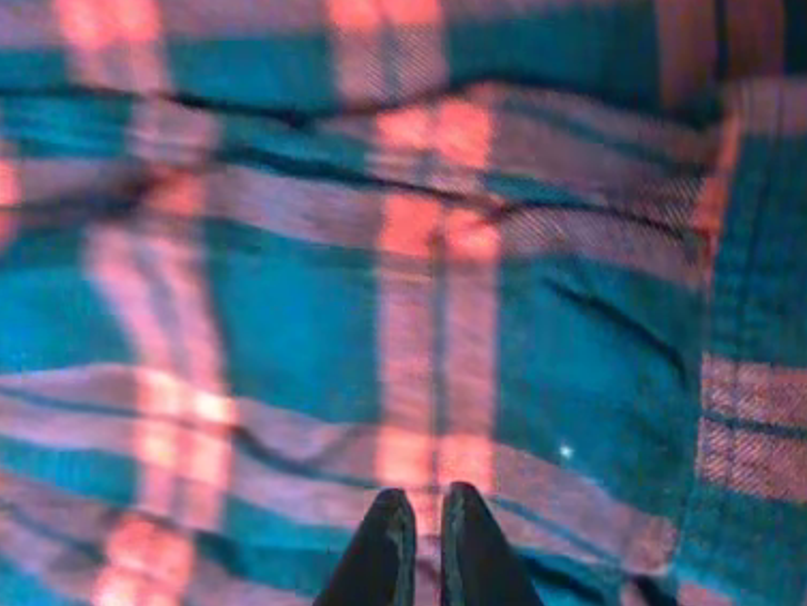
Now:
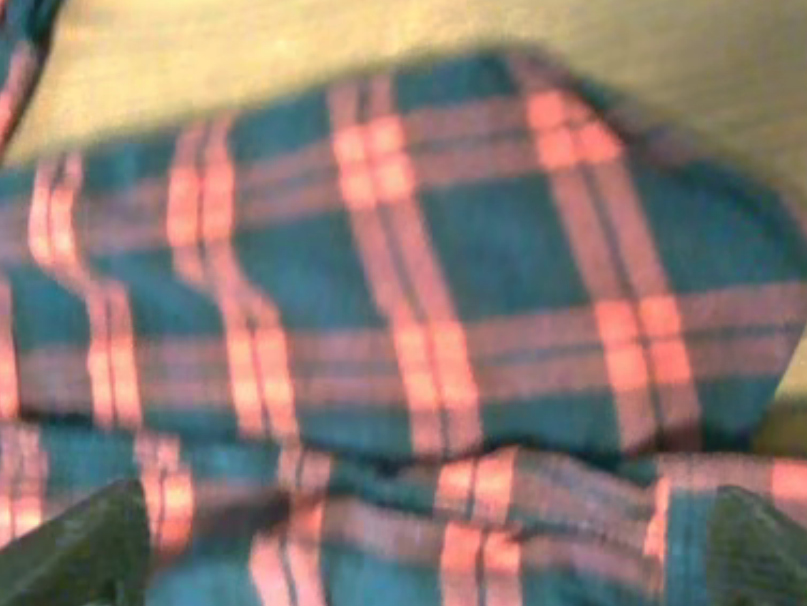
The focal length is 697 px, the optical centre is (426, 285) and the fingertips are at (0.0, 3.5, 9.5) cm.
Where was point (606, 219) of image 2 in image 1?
out of view
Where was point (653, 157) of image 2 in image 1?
out of view
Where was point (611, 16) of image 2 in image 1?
out of view
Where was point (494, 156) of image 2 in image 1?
out of view
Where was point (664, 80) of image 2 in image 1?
out of view
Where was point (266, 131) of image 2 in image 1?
out of view
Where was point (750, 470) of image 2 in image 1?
out of view
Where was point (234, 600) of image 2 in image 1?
[79, 319]
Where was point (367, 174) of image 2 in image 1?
out of view
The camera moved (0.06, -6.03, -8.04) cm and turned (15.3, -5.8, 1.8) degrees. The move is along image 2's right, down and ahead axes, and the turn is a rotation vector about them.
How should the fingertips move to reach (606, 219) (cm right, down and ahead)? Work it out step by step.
In image 1: out of view, so can't triangulate
Depth by eye ≈ 24.2 cm
Right of the camera = (x - centre x) * depth / focal length = (606 - 426) * 24.2 / 697 = 6.2 cm
Down from the camera = (y - centre y) * depth / focal length = (219 - 285) * 24.2 / 697 = -2.3 cm
Offset = (right, down, depth) - fingertips = (6.2, -2.3, 24.2) - (0.0, 3.5, 9.5) = (6.2, -5.8, 14.7) cm
Between the fingers? no
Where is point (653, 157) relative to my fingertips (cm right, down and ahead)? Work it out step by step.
In image 1: out of view, so can't triangulate
Depth by eye ≈ 24.4 cm
Right of the camera = (x - centre x) * depth / focal length = (653 - 426) * 24.4 / 697 = 7.9 cm
Down from the camera = (y - centre y) * depth / focal length = (157 - 285) * 24.4 / 697 = -4.5 cm
Offset = (right, down, depth) - fingertips = (7.9, -4.5, 24.4) - (0.0, 3.5, 9.5) = (7.9, -8.0, 14.9) cm
Between the fingers? no
